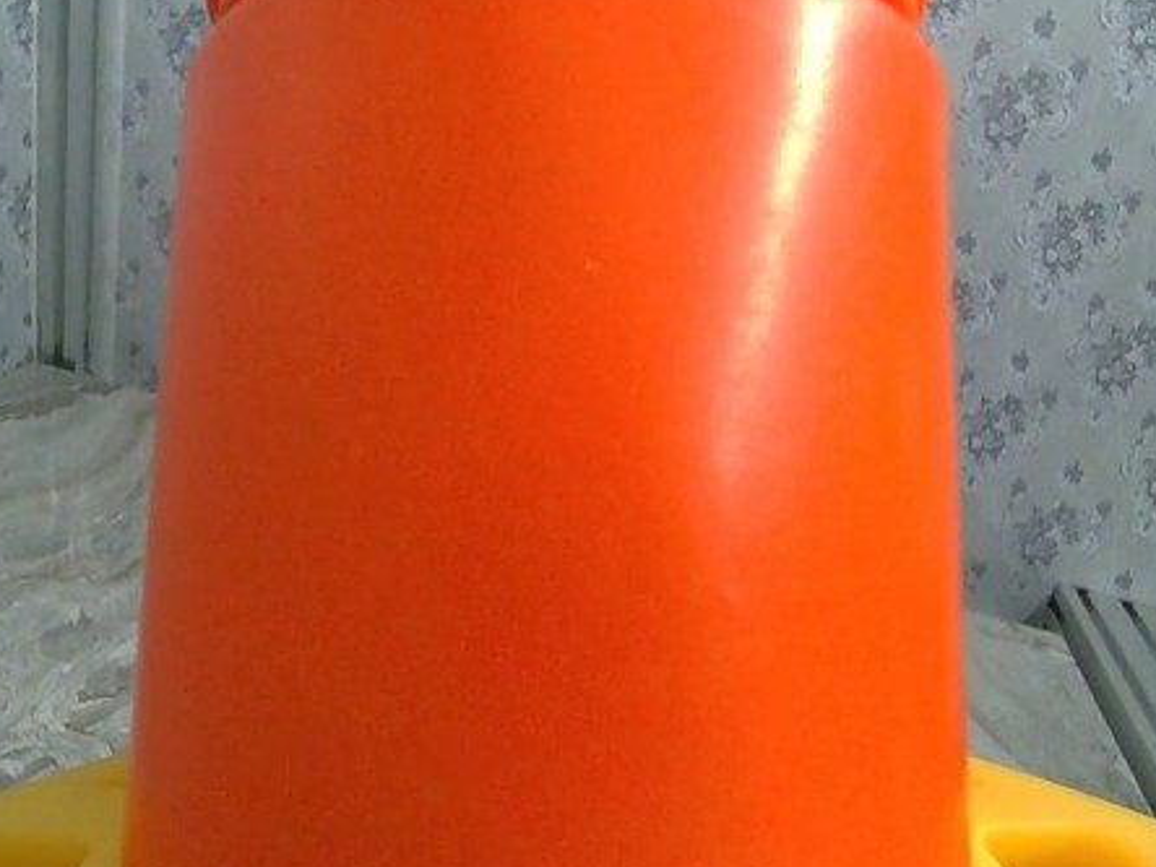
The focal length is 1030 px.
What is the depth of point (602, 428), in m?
0.047
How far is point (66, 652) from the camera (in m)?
0.453
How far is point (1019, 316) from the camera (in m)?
0.638
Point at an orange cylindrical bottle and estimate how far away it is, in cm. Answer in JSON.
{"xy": [548, 706], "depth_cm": 4.6}
